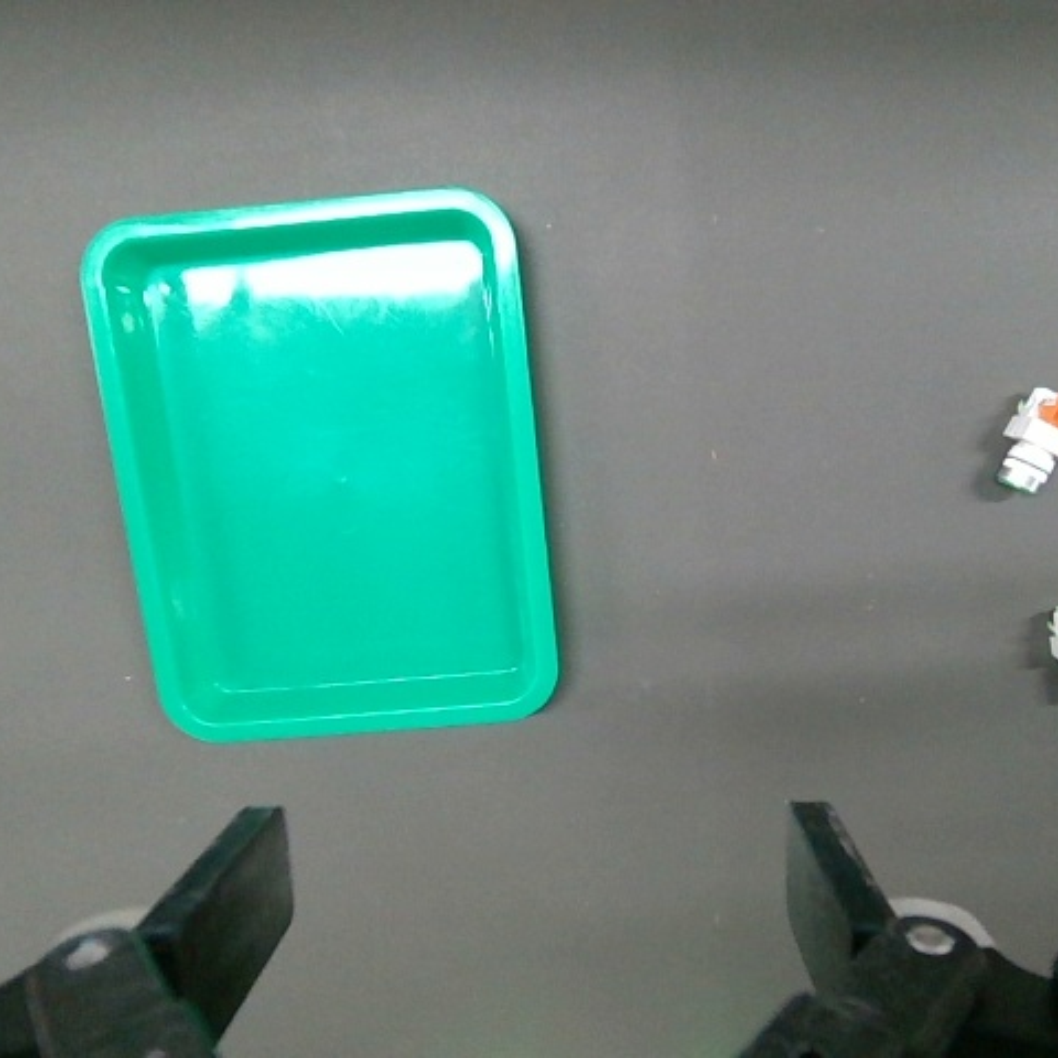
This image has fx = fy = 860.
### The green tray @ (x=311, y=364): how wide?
The true width of the green tray @ (x=311, y=364) is 264 millimeters.

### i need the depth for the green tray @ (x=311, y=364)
The green tray @ (x=311, y=364) has a depth from the camera of 546 millimeters.

